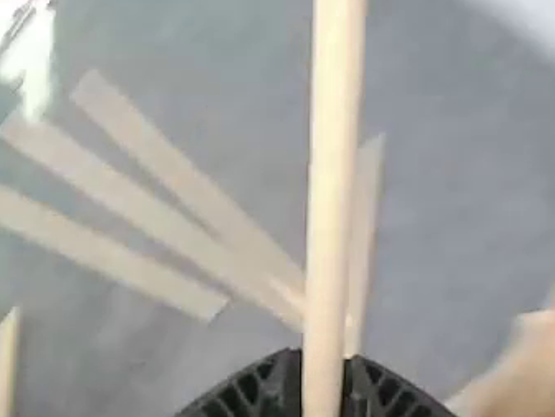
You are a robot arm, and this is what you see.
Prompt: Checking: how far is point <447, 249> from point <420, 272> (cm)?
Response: 2 cm

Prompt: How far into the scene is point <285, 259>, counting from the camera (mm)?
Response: 383 mm

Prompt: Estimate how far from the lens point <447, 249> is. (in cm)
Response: 39 cm

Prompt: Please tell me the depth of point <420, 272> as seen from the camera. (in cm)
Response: 39 cm

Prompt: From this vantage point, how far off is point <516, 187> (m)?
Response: 0.41 m

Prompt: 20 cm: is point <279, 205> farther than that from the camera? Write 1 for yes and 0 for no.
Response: 1

